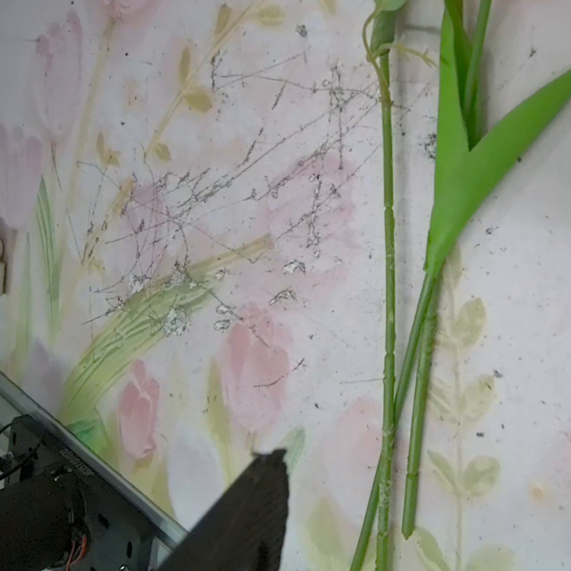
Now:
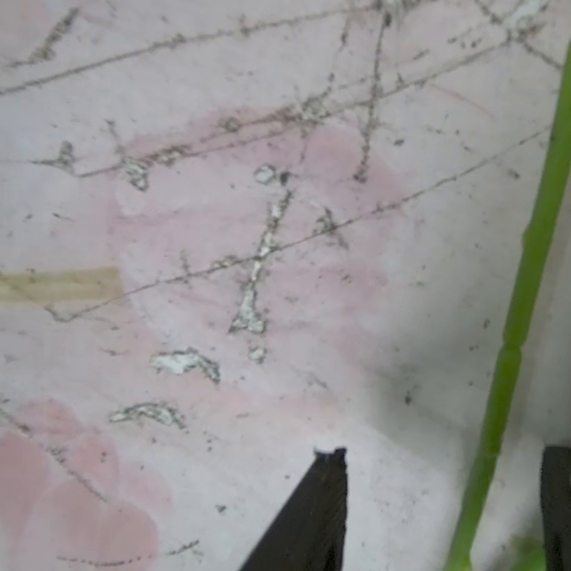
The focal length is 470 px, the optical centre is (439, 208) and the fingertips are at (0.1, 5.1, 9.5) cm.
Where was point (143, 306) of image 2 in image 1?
[278, 246]
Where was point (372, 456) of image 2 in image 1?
[361, 289]
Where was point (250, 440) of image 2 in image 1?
[318, 296]
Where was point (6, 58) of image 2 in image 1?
[236, 165]
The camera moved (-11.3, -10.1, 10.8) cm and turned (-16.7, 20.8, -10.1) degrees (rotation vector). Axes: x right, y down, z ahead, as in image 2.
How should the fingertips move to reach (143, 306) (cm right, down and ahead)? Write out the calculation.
Same point in image 1: (278, 246)
Lens distortion: small
With the camera's turn undone = (278, 246) rotated by (16.7, -20.8, 10.1) degrees = (47, 44)
Parallax in y = 44 - 306 = -262 px
Pixels from centre = 44 - 208 = -164 px
Depth = (focal length × move down - pixels from centre × move ahead) / parallax = (470 × (-10.1) - (-164) × 10.8) / (-262) = (-4747 - (-1771.2)) / (-262) = -2975.8 / (-262) = 11.4 cm
Right of the camera ≈ -7.2 cm
Down from the camera ≈ 2.2 cm
Offset = (right, down, depth) - fingertips = (-7.2, 2.2, 11.4) - (0.1, 5.1, 9.5) = (-7.3, -2.9, 1.9) cm
Between the fingers? no
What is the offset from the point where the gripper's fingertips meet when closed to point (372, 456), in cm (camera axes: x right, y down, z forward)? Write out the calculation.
Same point in image 1: (361, 289)
Lens distortion: small
With the camera's turn undone = (361, 289) rotated by (16.7, -20.8, 10.1) degrees = (163, 118)
Parallax in y = 118 - 456 = -338 px
Pixels from centre = 118 - 208 = -90 px
Depth = (focal length × move down - pixels from centre × move ahead) / parallax = (470 × (-10.1) - (-90) × 10.8) / (-338) = (-4747 - (-972)) / (-338) = -3775 / (-338) = 11.2 cm
Right of the camera ≈ -1.6 cm
Down from the camera ≈ 5.5 cm
Offset = (right, down, depth) - fingertips = (-1.6, 5.5, 11.2) - (0.1, 5.1, 9.5) = (-1.7, 0.4, 1.7) cm
Between the fingers? maybe
